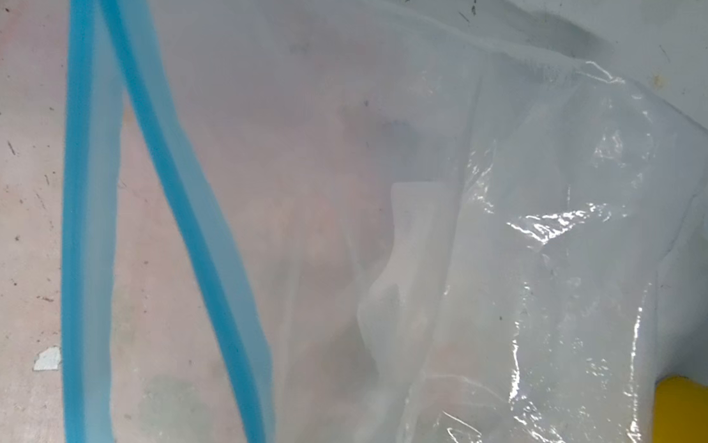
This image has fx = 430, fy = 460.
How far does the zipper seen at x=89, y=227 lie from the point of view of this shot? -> The z-distance from the camera to the zipper seen at x=89, y=227 is 168 mm.
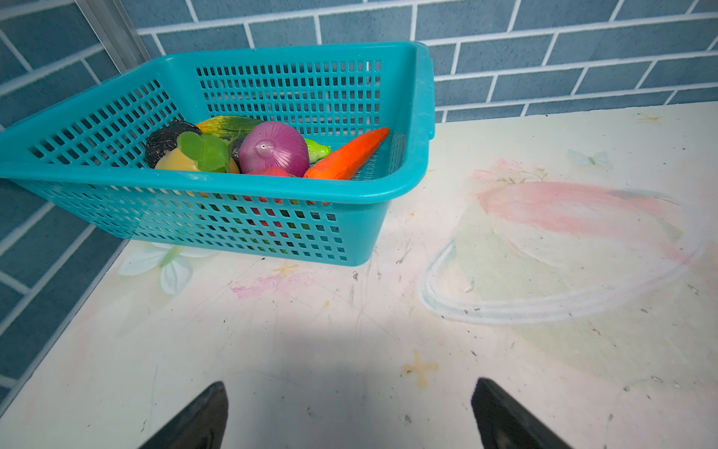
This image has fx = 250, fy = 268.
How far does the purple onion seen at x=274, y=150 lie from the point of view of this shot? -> The z-distance from the camera to the purple onion seen at x=274, y=150 is 256 mm.
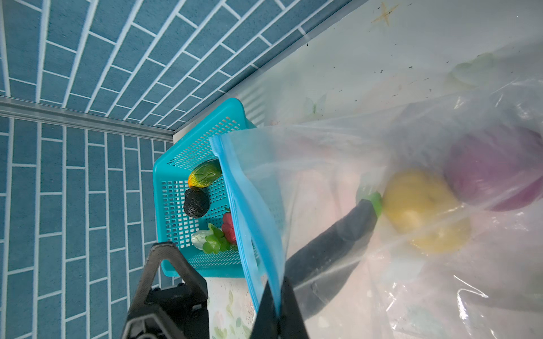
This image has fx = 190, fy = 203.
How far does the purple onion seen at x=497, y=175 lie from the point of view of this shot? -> The z-distance from the camera to the purple onion seen at x=497, y=175 is 187 mm.
